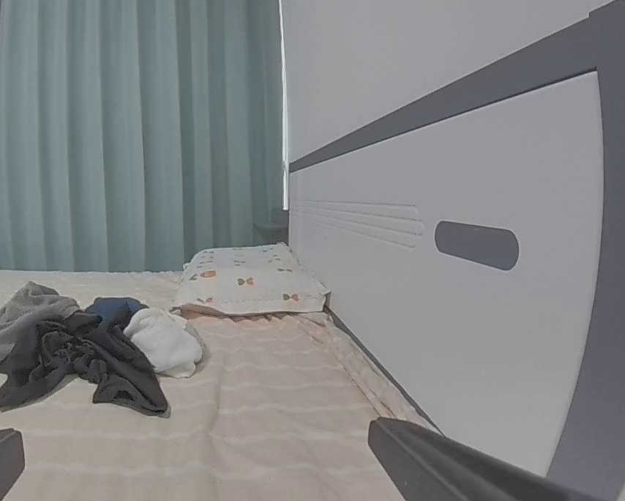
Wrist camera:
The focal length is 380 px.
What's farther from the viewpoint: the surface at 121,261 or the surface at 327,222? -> The surface at 121,261 is farther.
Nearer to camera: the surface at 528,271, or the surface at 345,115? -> That's the surface at 528,271.
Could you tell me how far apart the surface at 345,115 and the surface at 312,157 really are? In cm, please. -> roughly 30.0 cm
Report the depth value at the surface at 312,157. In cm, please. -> It's 118.6 cm away.
